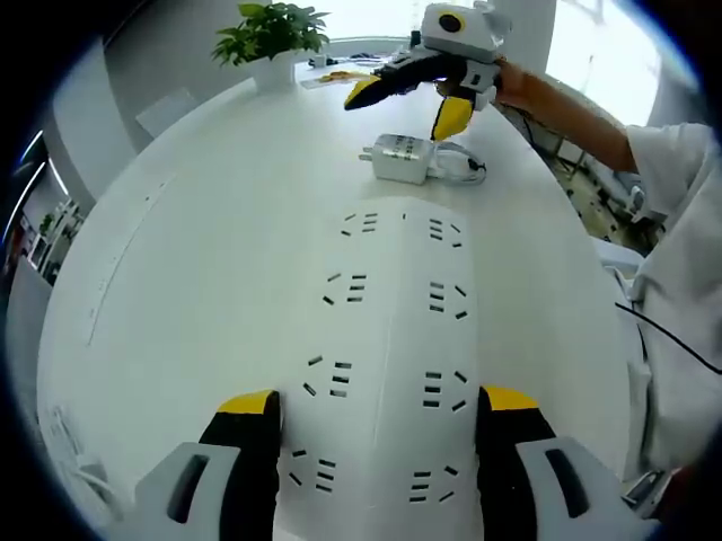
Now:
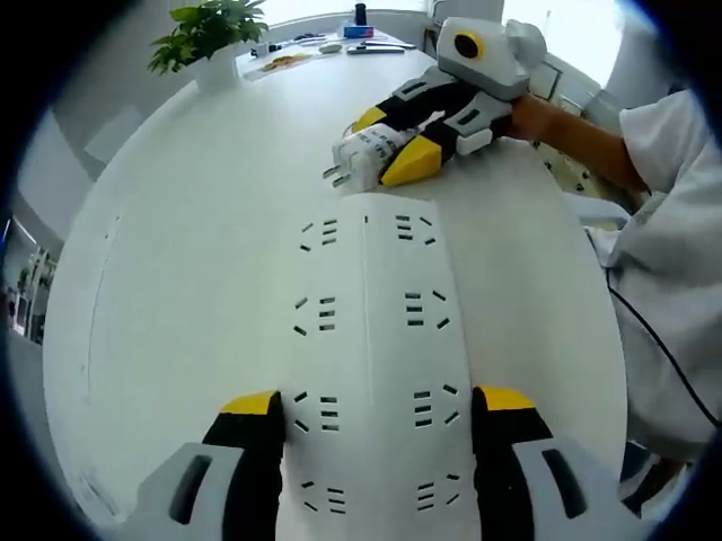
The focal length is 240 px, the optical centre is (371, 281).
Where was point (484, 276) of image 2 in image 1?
[501, 285]
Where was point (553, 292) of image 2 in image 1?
[565, 310]
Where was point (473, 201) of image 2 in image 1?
[498, 219]
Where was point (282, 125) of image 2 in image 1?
[333, 132]
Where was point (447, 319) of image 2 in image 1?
[465, 312]
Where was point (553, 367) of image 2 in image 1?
[559, 382]
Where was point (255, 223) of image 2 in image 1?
[297, 209]
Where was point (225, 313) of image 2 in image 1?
[253, 280]
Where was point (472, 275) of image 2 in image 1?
[490, 282]
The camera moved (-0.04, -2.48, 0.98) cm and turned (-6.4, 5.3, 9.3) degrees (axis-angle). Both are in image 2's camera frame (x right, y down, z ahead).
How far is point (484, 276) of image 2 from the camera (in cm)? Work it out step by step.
Same point in image 1: (501, 285)
Lens distortion: too large to triangulate
Depth by eye ≈ 14.5 cm
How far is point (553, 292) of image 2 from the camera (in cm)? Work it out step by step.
Same point in image 1: (565, 310)
Lens distortion: too large to triangulate
Depth by eye ≈ 13.8 cm
